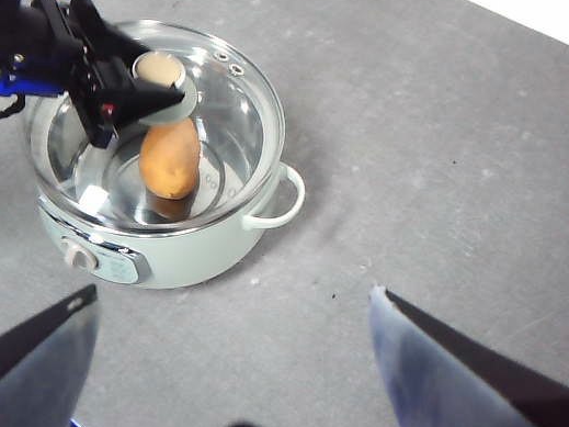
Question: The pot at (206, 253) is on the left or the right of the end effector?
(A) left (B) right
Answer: (A) left

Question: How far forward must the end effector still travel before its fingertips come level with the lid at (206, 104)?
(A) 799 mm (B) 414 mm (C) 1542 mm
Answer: (B) 414 mm

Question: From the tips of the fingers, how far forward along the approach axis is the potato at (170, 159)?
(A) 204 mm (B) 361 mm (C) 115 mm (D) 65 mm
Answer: (B) 361 mm

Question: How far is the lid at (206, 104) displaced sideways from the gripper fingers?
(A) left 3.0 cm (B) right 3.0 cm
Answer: (A) left 3.0 cm

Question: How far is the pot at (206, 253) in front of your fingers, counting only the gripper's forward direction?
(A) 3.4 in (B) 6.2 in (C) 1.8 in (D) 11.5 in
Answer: (D) 11.5 in

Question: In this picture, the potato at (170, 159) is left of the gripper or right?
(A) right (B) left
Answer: (B) left

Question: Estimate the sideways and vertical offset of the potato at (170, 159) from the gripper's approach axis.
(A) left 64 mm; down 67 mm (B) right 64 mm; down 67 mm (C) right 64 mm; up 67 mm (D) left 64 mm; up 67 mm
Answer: (A) left 64 mm; down 67 mm

